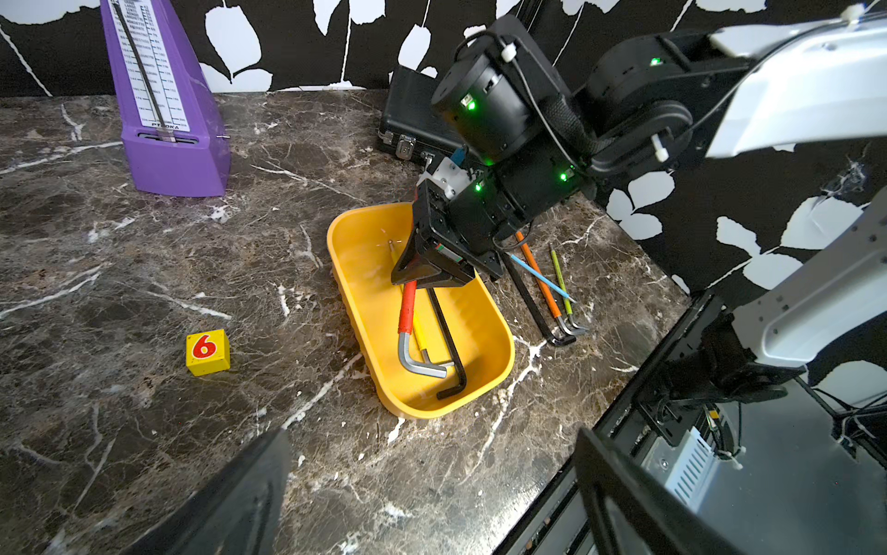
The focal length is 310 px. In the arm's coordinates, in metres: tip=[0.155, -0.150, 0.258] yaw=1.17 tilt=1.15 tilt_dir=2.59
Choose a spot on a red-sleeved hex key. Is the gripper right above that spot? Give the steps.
Red-sleeved hex key: pixel (408, 308)
Going straight down, the gripper lands at: (350, 498)
Gap right in the image ≈ 0.022 m
Gap up in the image ≈ 0.137 m
Image right, in the arm's axes = (cos(yaw), sin(yaw)) = (cos(1.17), sin(1.17)) = (0.390, 0.921)
Image up, in the arm's axes = (-sin(yaw), cos(yaw)) = (-0.921, 0.390)
Move = gap right · image right + gap up · image up = 0.022 · (0.390, 0.921) + 0.137 · (-0.921, 0.390) = (-0.118, 0.074) m
Target = tip + move = (0.155, -0.150) + (-0.118, 0.074) = (0.037, -0.076) m
Length of the move = √((-0.118)² + 0.074²) = 0.139 m
Lined up (within 0.02 m)? 0.139 ≥ 0.02, so no
